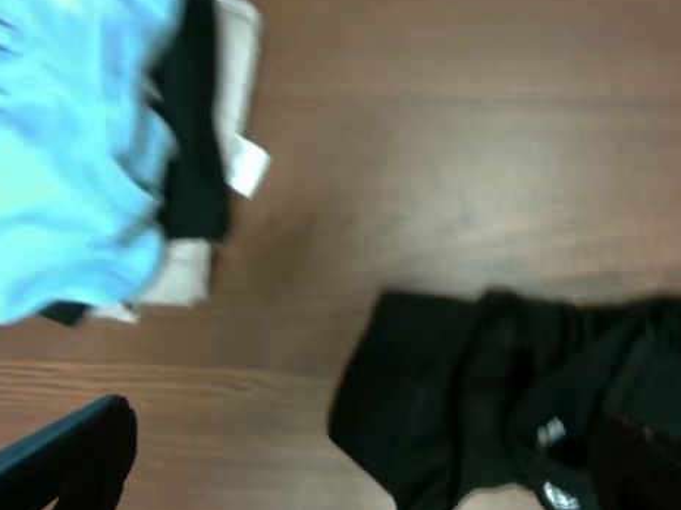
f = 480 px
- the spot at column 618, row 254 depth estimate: 35 cm
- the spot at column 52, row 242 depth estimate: 25 cm
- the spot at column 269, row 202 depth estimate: 37 cm
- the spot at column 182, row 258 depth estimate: 33 cm
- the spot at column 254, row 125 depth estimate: 37 cm
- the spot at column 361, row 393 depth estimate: 36 cm
